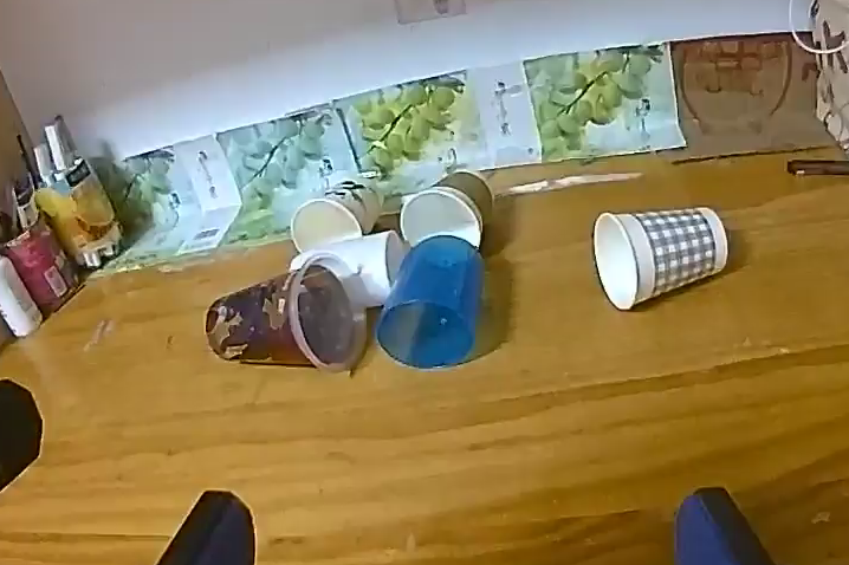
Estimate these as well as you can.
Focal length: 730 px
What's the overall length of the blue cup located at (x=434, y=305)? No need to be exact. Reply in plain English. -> I make the blue cup located at (x=434, y=305) about 11 cm.
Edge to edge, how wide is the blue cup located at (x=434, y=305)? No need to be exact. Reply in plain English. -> Approximately 7 cm.
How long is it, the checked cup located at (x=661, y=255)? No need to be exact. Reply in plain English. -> Looks like 10 cm.
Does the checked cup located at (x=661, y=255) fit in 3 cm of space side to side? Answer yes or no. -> no
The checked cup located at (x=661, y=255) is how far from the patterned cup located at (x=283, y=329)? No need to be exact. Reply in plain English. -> Straight line: 28 cm.
